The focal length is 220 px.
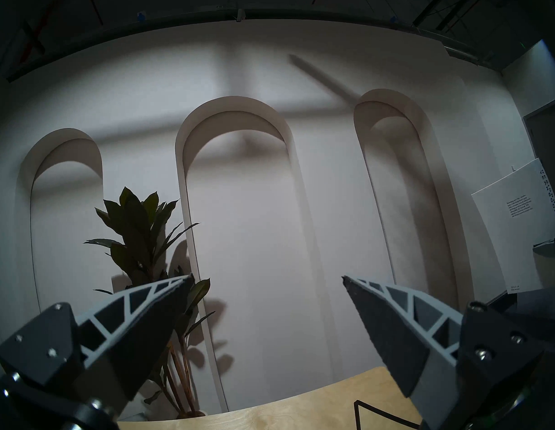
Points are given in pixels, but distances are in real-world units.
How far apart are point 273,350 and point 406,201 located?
1.568 m

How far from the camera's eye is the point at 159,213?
1.056 m

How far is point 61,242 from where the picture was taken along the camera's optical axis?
130.6 centimetres

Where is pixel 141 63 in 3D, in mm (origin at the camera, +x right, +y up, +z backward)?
(-1020, 1146, -1425)

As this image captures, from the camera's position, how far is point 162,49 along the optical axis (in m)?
1.472

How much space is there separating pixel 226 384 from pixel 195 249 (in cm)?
96.0

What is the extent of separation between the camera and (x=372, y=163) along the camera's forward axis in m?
1.811

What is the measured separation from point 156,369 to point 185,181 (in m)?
1.164

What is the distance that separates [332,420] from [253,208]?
4.328 feet

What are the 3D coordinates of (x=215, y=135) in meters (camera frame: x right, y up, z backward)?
(-0.469, 0.601, -1.623)

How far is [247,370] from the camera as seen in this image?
1.403 metres

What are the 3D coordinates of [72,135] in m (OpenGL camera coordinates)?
(-1.516, 0.591, -1.343)

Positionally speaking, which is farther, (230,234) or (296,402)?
(230,234)

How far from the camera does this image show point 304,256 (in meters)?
1.578

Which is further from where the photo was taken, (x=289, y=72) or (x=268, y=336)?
(x=289, y=72)

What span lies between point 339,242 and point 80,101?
6.947 feet

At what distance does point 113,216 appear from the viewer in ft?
3.048

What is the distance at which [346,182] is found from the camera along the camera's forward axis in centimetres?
153.0

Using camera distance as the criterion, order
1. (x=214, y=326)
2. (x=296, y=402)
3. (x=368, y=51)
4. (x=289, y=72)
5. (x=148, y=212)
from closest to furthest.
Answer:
(x=296, y=402)
(x=148, y=212)
(x=214, y=326)
(x=289, y=72)
(x=368, y=51)

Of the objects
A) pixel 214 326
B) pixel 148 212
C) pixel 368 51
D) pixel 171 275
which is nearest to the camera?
pixel 148 212

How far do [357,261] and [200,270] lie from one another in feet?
3.499

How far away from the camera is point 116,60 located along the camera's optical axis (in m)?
1.396

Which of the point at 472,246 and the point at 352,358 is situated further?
the point at 472,246
